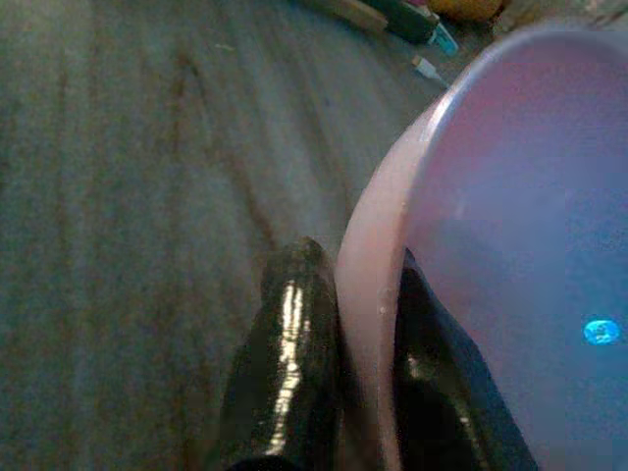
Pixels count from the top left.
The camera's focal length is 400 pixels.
### Less than 60 mm from the camera: is that where the surface at (342, 326) is? (yes/no)
no

### Which has more distance from the camera: the surface at (582, 329) or the surface at (271, 297)? Tell me briefly.
That would be the surface at (582, 329).

### How far into the scene is the surface at (275, 334), counting from the camera? Tell me briefly.
The surface at (275, 334) sits about 62 mm away.

### Is the gap between the camera and the surface at (282, 360) smaller than 100 mm? (yes/no)
yes

### How far is the surface at (415, 381) from me, looking through this camera? Tell me briefly.
Depth: 59 mm.

### Let me know the depth of the surface at (397, 306). Tell me briefly.
Somewhere near 65 mm.

